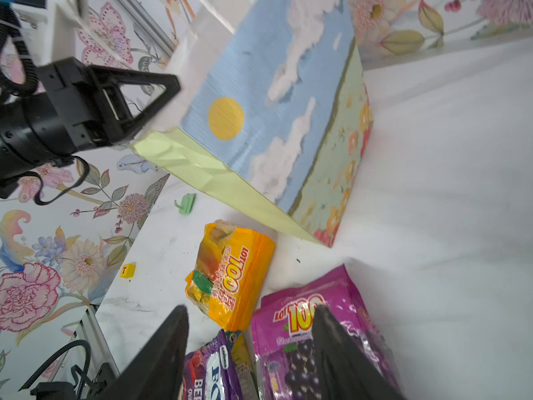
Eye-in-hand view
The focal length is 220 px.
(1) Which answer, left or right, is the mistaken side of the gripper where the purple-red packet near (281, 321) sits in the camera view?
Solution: Left.
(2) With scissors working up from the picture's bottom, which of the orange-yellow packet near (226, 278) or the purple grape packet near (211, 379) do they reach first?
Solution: The purple grape packet.
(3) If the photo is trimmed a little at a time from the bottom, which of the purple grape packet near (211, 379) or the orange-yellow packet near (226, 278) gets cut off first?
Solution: The purple grape packet.
